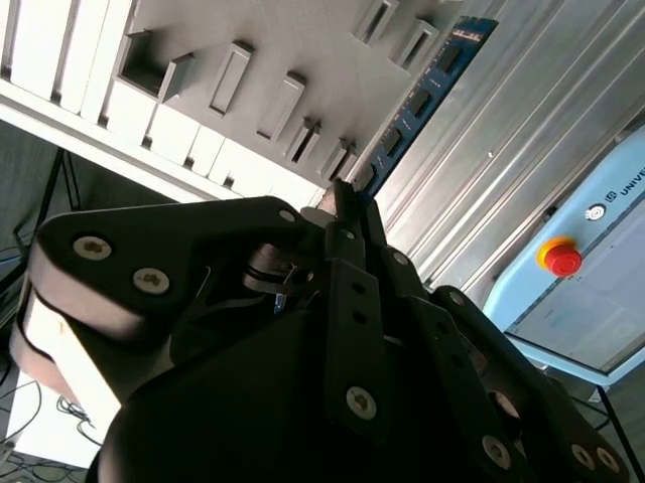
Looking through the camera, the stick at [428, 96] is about 15 cm away.
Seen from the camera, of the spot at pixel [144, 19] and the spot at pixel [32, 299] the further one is the spot at pixel [144, 19].
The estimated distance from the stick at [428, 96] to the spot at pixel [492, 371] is 10 cm.
